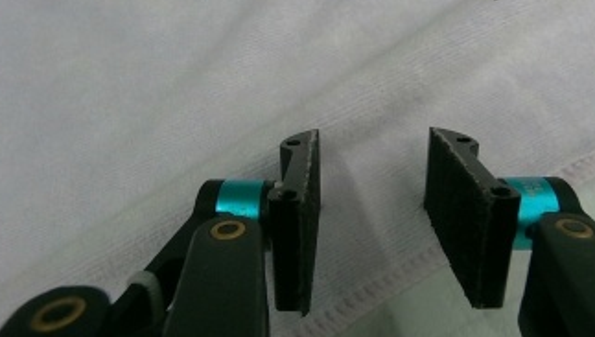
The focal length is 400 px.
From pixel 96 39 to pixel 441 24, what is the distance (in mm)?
167

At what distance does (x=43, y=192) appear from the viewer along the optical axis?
178 millimetres

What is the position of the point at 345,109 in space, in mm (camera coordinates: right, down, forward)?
(20, -24, 163)

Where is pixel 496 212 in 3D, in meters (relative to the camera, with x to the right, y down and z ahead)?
(0.038, 0.008, 0.073)

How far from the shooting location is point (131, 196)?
0.564 feet

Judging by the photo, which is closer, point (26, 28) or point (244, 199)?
point (244, 199)

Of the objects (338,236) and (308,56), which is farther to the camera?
(308,56)

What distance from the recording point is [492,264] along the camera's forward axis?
0.253 feet

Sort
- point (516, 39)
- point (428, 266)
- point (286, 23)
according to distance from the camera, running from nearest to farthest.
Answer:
point (428, 266) < point (516, 39) < point (286, 23)

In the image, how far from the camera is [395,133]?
0.16 m

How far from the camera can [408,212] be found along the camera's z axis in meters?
0.15

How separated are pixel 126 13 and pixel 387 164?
0.505 ft

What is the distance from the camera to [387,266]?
14.4 cm

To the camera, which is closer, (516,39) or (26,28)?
(516,39)

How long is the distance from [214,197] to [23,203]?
5.21 inches

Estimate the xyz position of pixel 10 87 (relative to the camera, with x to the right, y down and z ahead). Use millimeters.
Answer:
(-135, -39, 198)

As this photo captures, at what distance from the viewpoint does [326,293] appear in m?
0.14

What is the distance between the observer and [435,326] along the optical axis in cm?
13.4

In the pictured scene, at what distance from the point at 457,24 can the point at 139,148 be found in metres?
0.15

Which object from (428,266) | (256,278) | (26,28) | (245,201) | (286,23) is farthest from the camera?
(26,28)

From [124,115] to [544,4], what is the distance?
19.4 centimetres

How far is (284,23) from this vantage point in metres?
0.19

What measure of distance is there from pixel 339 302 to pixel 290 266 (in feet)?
0.23
